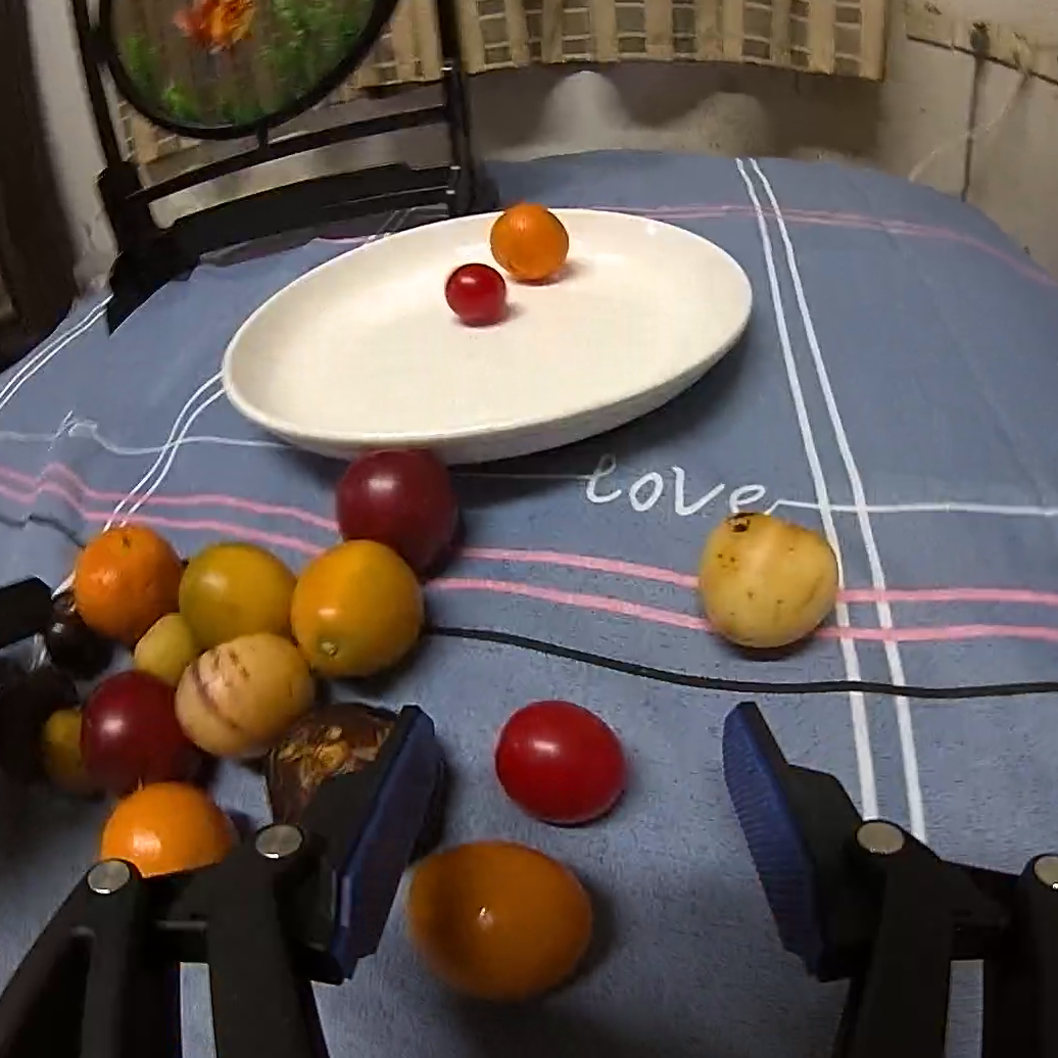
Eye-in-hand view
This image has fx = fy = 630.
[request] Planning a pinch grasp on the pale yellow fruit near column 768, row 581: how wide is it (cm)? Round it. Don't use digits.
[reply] four centimetres
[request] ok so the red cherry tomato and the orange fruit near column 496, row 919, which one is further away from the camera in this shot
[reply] the red cherry tomato
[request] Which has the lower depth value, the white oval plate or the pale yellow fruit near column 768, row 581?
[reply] the pale yellow fruit
